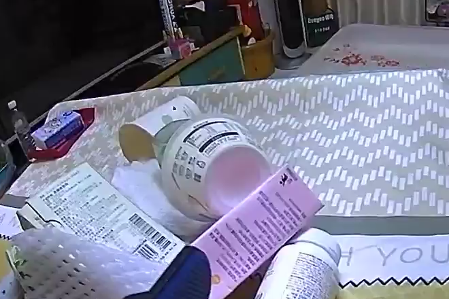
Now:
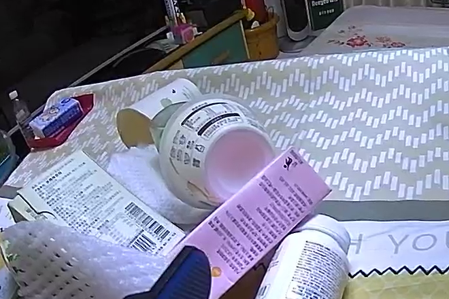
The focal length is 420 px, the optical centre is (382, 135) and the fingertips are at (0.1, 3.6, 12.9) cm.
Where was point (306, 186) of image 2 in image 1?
[300, 201]
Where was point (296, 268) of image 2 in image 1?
[290, 277]
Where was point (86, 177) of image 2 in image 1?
[92, 189]
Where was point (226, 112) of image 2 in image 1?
[226, 131]
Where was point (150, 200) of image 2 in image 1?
[152, 211]
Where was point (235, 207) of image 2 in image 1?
[233, 220]
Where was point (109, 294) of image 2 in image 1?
[114, 298]
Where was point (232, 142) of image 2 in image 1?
[231, 159]
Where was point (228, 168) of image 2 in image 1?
[228, 183]
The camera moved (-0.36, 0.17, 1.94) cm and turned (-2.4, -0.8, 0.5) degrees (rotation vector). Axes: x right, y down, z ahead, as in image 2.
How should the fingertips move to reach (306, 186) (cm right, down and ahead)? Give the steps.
Match in image 1: (300, 201)
Lens distortion: small
Corrected for the turn = (300, 201) rotated by (2.4, 0.8, -0.5) degrees = (307, 184)
Parallax in y = 184 - 186 = -2 px, too small to triangulate
Depth ≈ 25.0 cm
Right of the camera = (x - centre x) * depth / focal length = (306 - 382) * 25.0 / 420 = -4.5 cm
Down from the camera = (y - centre y) * depth / focal length = (186 - 135) * 25.0 / 420 = 3.0 cm
Offset = (right, down, depth) - fingertips = (-4.5, 3.0, 25.0) - (0.1, 3.6, 12.9) = (-4.6, -0.6, 12.1) cm
If I closed now, would that point be between the fingertips? no
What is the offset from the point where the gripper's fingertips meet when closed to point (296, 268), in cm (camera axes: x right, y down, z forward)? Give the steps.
Match in image 1: (290, 277)
Lens distortion: too large to triangulate
Depth ≈ 21.3 cm
Right of the camera ≈ -4.6 cm
Down from the camera ≈ 7.1 cm
Offset = (right, down, depth) - fingertips = (-4.6, 7.1, 21.3) - (0.1, 3.6, 12.9) = (-4.7, 3.5, 8.4) cm
If I closed now, would that point be between the fingertips? no
